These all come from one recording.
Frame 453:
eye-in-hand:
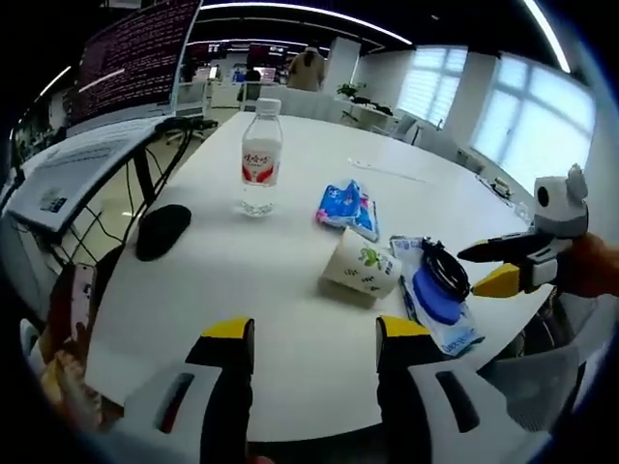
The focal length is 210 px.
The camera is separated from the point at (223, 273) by 0.220 metres.
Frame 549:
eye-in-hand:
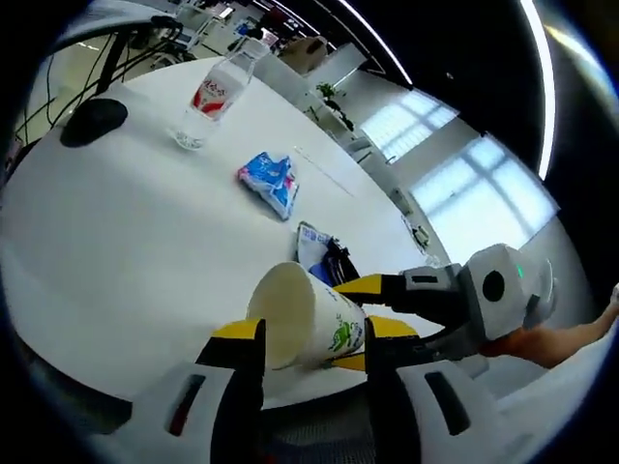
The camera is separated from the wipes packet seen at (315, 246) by 0.320 metres.
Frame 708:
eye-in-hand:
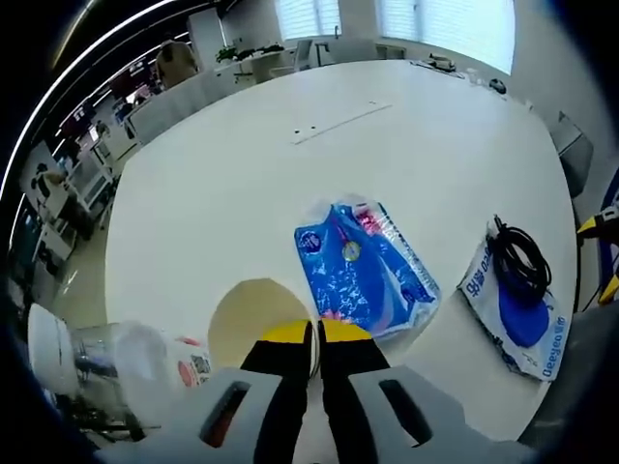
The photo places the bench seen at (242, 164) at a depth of 0.317 metres.
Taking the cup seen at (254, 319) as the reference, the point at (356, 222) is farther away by 0.089 metres.
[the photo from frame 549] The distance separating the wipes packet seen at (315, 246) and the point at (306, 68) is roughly 2.737 metres.
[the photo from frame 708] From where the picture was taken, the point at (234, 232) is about 0.236 metres away.
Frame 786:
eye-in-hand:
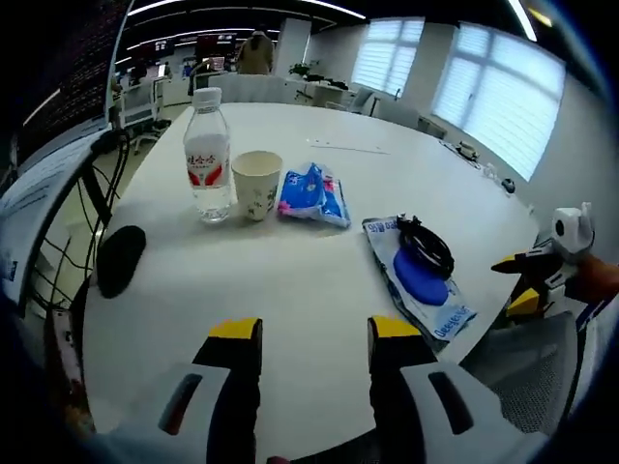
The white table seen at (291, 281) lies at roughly 0.224 metres from the camera.
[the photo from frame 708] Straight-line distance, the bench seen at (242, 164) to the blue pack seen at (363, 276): 0.266 metres.
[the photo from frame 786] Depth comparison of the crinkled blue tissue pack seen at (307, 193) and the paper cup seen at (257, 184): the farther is the crinkled blue tissue pack.
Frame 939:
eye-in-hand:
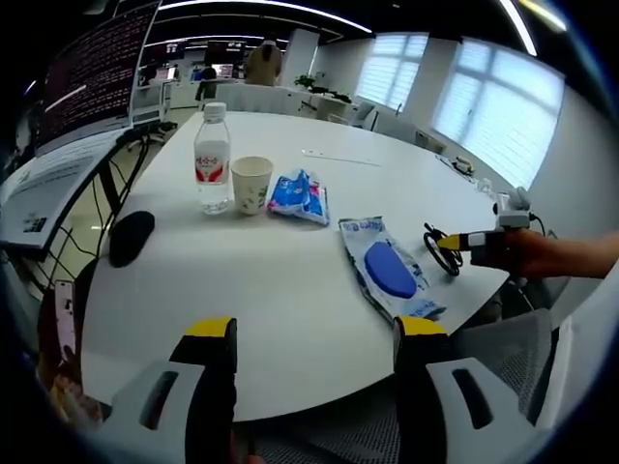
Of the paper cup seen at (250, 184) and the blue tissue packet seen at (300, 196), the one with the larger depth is the blue tissue packet.
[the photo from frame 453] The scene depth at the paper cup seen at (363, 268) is 0.211 metres.
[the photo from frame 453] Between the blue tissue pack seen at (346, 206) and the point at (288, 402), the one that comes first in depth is the point at (288, 402).
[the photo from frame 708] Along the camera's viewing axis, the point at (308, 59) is 1.802 metres out.
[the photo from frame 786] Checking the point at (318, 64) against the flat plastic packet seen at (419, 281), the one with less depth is the flat plastic packet seen at (419, 281).
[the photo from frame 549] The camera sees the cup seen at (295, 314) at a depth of 0.109 metres.
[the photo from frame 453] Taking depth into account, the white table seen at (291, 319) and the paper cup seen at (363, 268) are 0.094 metres apart.
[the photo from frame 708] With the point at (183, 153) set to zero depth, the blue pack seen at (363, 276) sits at -0.228 metres.
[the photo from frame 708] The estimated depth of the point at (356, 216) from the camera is 0.217 metres.
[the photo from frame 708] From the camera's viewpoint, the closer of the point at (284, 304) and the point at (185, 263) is the point at (284, 304).
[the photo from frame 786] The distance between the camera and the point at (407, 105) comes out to 2.524 metres.
